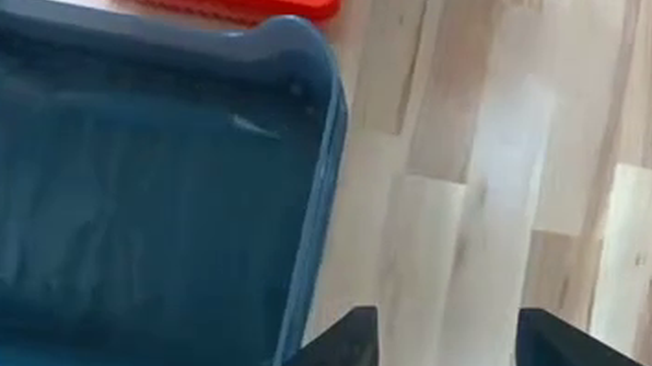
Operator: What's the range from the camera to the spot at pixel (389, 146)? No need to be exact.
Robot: About 14 inches
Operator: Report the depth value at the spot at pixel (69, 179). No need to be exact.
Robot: About 13 inches
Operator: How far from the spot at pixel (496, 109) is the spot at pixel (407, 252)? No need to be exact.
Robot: About 4 inches
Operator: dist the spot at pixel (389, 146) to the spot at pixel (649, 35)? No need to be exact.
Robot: About 7 inches
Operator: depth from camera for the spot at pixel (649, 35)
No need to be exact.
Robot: About 14 inches
